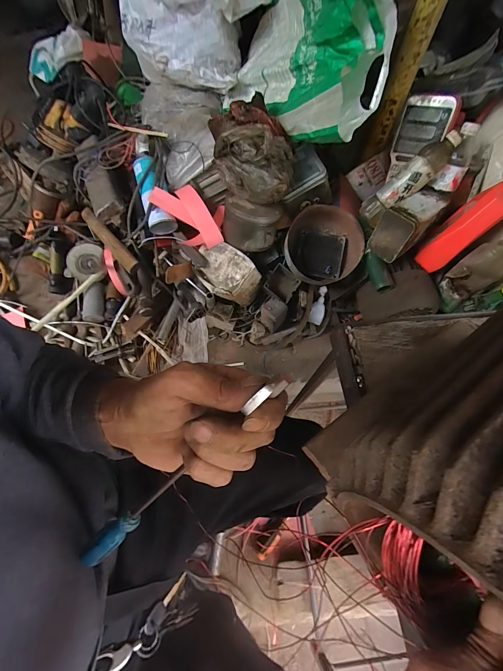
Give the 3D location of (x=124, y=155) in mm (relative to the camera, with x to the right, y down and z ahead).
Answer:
(-327, -462, 776)

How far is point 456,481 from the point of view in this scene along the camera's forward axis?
0.366 ft

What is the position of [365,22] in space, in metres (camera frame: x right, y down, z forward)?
(0.180, -0.493, 0.476)

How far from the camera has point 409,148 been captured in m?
0.714

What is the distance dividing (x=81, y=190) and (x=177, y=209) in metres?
0.316

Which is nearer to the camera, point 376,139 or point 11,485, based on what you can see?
point 11,485

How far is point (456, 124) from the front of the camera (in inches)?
26.59

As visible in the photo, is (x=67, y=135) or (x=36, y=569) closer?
(x=36, y=569)

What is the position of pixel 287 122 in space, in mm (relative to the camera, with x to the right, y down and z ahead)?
(72, -422, 599)

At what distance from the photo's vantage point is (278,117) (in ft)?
2.004

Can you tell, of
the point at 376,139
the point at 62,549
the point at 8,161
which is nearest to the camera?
the point at 62,549

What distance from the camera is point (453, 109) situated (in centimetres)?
63.2

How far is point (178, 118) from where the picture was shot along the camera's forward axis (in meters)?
0.787

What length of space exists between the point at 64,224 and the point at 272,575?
1.091m

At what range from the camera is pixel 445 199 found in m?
0.676

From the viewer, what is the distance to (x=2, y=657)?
0.675 ft

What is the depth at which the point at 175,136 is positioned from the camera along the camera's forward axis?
73.1 cm

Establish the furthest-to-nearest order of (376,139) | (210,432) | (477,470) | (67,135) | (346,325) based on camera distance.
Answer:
1. (67,135)
2. (376,139)
3. (346,325)
4. (210,432)
5. (477,470)

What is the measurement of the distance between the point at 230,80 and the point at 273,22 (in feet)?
0.446

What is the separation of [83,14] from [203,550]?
2.334 metres

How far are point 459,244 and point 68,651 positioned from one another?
869mm

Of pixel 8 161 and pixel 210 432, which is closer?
pixel 210 432

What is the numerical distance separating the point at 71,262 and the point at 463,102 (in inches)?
37.79
